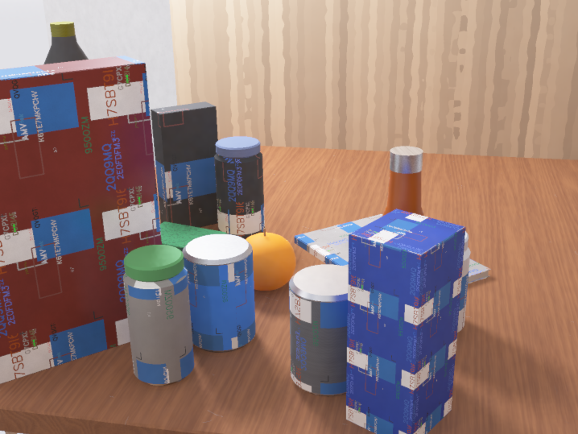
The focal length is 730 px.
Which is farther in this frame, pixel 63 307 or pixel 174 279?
pixel 63 307

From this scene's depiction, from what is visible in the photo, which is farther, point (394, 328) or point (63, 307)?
point (63, 307)

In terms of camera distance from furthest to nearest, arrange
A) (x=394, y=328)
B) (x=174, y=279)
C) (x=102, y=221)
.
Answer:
(x=102, y=221) > (x=174, y=279) > (x=394, y=328)

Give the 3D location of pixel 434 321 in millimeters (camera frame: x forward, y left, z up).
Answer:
(610, -121, -87)

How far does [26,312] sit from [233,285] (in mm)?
208

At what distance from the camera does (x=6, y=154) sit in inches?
26.46

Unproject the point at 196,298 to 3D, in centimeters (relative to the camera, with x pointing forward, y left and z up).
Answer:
(76.3, 9.6, -8.5)

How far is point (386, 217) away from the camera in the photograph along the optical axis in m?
0.636

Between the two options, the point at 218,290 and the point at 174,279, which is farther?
the point at 218,290

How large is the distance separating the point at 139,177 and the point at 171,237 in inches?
9.16

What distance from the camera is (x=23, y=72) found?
2.225ft

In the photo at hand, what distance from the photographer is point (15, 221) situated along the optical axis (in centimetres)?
69.6

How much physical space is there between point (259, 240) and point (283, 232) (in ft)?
0.652

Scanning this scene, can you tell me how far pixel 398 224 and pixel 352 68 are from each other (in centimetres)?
84.7

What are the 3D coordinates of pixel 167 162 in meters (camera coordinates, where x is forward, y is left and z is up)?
(1.048, 0.174, 0.078)

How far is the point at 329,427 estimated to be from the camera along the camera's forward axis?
665mm

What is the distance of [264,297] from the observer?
2.949 feet

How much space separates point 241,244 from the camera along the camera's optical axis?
778mm

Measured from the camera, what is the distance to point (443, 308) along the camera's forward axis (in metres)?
0.618

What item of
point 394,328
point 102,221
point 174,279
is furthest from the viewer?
point 102,221

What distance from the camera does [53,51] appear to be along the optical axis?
3.082 feet

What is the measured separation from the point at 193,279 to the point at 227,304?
4.4 cm

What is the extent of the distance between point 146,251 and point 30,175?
0.423ft
